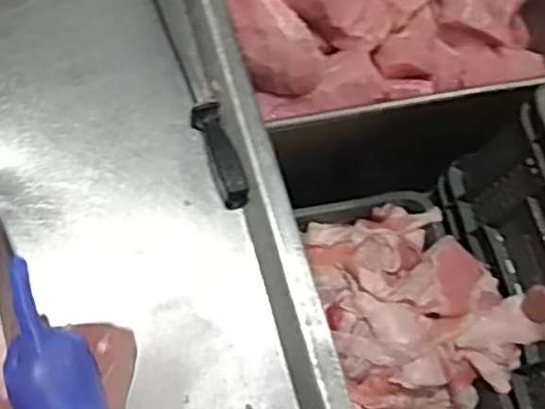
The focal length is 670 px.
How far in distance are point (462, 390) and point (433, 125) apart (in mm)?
569

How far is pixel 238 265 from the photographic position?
29.83 inches

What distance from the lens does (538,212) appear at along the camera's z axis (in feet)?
3.652

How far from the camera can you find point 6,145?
749 millimetres

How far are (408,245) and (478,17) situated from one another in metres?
0.381

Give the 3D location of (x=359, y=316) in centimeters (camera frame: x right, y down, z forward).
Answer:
(13.0, 18.4, 116.1)

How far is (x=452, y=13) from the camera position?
121.0cm

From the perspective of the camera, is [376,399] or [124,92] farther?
[376,399]

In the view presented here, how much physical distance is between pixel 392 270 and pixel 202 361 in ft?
1.860

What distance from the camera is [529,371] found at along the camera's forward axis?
1.150 m

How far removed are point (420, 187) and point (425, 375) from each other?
531 mm

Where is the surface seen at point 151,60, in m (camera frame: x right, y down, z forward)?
(-0.152, -0.177, 0.824)

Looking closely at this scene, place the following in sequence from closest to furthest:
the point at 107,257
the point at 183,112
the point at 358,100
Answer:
the point at 107,257, the point at 183,112, the point at 358,100

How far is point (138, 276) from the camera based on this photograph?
73.8 centimetres

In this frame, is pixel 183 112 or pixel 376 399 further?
pixel 376 399

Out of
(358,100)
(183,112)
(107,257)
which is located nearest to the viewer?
(107,257)

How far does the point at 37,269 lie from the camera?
2.324 ft

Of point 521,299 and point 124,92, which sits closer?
point 124,92

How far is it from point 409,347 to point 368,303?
0.090 m

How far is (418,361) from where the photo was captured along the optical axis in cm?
112.1

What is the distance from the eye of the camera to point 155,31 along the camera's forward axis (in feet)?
2.788

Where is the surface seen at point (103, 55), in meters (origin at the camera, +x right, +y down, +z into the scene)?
(-0.210, -0.185, 0.814)

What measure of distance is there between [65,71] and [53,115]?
0.062 metres
